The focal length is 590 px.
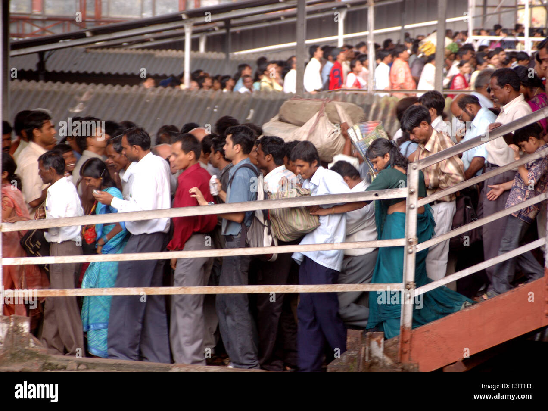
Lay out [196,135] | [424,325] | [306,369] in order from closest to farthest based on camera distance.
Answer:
1. [424,325]
2. [306,369]
3. [196,135]

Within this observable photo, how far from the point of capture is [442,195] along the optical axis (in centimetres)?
389

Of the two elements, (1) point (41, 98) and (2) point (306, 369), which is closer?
(2) point (306, 369)

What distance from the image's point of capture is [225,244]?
5.07 meters

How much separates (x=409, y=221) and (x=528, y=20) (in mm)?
12579

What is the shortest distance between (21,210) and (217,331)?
6.60 ft

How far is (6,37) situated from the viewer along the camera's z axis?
6.59 m

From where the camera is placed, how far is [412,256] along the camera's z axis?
387 centimetres

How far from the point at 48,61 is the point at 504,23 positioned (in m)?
13.1

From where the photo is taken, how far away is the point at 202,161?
5827 mm

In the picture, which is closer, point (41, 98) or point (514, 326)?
point (514, 326)

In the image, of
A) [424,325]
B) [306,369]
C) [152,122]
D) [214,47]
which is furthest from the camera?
[214,47]

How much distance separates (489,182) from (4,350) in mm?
3991

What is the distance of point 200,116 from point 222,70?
6.30 meters

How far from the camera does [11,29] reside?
2002cm

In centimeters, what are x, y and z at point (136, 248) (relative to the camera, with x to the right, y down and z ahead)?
(-111, 35, 481)

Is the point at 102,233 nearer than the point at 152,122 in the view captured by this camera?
Yes

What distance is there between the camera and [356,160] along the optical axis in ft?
18.9

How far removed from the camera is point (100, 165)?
16.8ft

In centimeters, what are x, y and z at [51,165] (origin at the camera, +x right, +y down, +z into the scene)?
(-189, -34, 501)

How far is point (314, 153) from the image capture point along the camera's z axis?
480 centimetres

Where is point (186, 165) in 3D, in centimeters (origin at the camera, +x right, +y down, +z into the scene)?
(-74, -34, 498)

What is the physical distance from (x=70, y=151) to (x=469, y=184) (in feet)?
11.9
